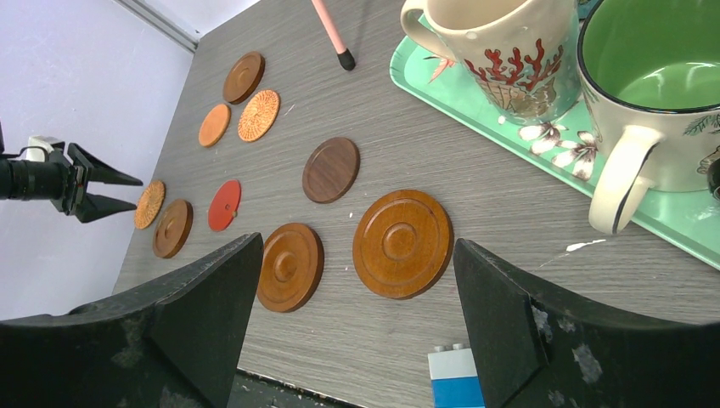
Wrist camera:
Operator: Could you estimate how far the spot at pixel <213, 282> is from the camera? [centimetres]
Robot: ~10.3 centimetres
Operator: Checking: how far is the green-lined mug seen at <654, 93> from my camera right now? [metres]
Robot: ~0.269 metres
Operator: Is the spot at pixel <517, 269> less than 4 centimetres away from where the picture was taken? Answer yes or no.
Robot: No
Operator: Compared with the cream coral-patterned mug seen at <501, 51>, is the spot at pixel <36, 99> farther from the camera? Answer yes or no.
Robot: Yes
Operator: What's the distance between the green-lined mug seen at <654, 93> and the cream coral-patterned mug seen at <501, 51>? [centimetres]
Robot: ~13.1 centimetres
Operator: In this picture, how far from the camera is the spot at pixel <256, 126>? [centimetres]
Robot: ~60.3 centimetres
